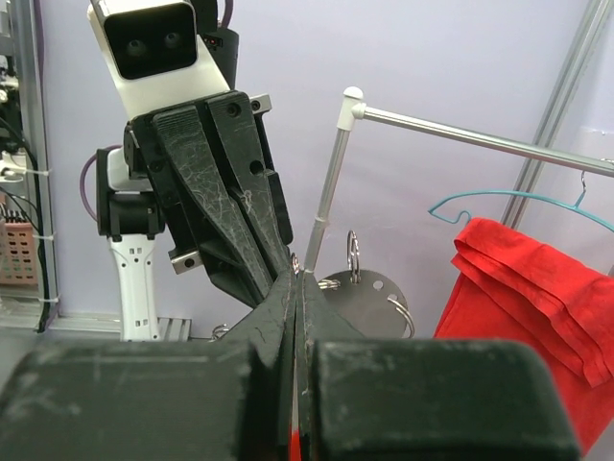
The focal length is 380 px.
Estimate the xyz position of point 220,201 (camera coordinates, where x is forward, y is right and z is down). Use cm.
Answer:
(18.9, -4.1, -1.7)

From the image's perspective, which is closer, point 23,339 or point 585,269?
point 585,269

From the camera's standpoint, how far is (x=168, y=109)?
7.55 inches

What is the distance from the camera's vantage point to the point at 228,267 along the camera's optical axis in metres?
0.220

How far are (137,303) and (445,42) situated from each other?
0.731 m

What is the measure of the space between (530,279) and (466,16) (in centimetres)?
51.1

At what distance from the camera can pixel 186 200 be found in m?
0.203

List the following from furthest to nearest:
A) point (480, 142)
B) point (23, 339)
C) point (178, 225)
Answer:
1. point (23, 339)
2. point (480, 142)
3. point (178, 225)

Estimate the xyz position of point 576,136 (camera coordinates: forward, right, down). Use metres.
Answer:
(0.777, 0.572, -0.204)

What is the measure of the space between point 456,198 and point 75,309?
0.892 metres

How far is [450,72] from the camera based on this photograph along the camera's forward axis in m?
0.759

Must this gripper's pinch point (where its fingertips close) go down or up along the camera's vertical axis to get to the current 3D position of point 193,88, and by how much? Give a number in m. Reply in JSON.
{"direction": "up", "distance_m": 0.095}

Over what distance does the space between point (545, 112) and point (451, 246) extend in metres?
0.353

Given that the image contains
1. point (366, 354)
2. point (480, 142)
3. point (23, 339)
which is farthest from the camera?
point (23, 339)

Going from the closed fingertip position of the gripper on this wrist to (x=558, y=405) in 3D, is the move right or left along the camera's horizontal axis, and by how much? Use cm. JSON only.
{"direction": "right", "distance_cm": 2.4}

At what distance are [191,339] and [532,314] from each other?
2.290ft

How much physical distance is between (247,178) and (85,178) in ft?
2.160

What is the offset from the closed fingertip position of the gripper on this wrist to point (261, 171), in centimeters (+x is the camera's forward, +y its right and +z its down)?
(5.1, -1.9, -5.1)

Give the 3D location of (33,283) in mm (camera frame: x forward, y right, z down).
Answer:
(861, -621, 113)

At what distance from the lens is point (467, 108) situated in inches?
31.14

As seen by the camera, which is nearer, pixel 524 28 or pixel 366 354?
pixel 366 354

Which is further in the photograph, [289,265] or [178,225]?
[178,225]

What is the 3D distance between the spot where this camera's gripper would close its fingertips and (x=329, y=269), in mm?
748

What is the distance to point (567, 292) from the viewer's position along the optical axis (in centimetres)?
56.3

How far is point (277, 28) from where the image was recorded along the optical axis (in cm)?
68.9

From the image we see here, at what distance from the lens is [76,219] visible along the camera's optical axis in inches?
29.57

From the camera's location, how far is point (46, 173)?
2.275 feet
